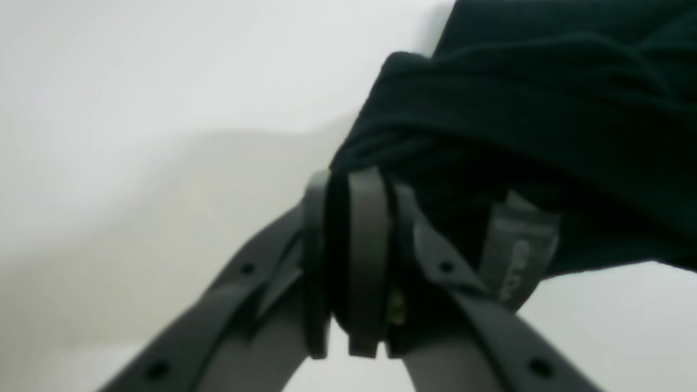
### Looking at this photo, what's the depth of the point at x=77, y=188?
Around 21.1 cm

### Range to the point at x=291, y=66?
Around 21.3 cm

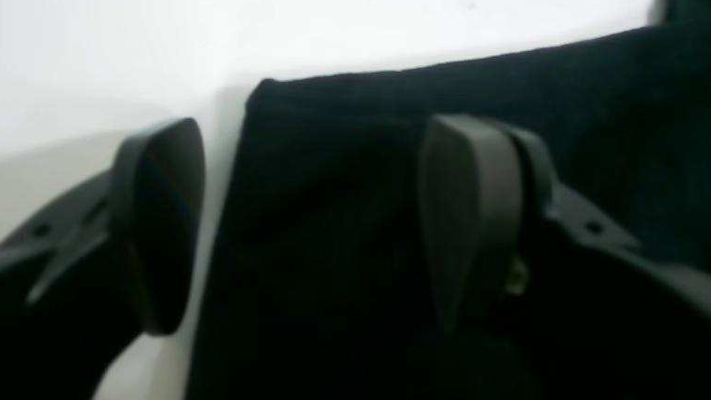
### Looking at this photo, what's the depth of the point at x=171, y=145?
Around 9.0 cm

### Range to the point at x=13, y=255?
Around 6.6 cm

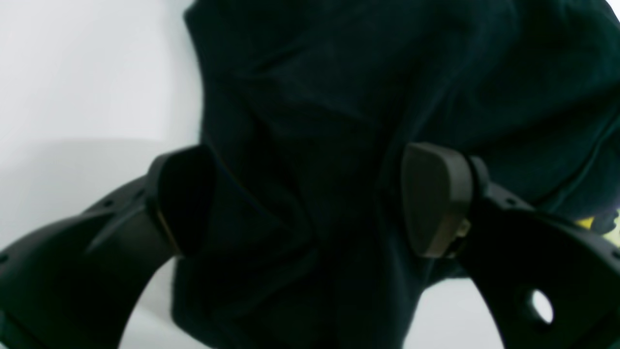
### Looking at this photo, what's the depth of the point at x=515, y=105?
Around 10.9 cm

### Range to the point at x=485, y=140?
Around 11.1 cm

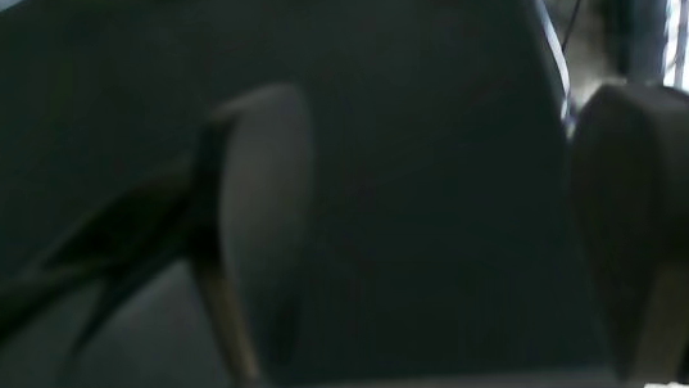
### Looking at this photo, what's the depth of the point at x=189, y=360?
Around 9.2 cm

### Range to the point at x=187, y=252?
Around 9.0 cm

